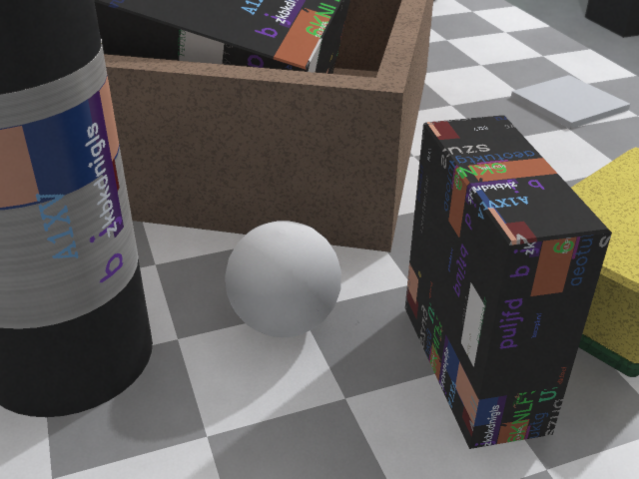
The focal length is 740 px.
Which is farther away in this picture, the surface at x=147, y=337 or the tile @ x=570, y=101?
=> tile @ x=570, y=101
Which is farther away in this picture, the box @ x=499, y=276 or the ball @ x=283, y=278?
=> ball
Which is farther away in this picture, the surface at x=406, y=2 or the surface at x=509, y=408?
=> surface at x=406, y=2
Which is farther away in this picture, the surface at x=266, y=221 or the surface at x=305, y=300?
=> surface at x=266, y=221
